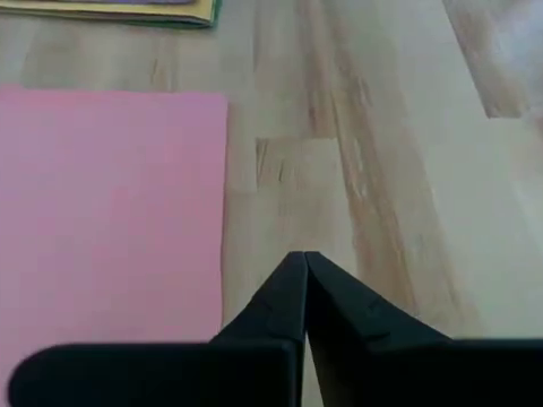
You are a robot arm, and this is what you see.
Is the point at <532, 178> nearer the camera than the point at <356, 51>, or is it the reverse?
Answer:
The point at <532, 178>.
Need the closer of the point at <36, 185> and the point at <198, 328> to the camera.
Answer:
The point at <198, 328>.
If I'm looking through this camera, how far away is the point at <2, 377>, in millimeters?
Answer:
137 millimetres.
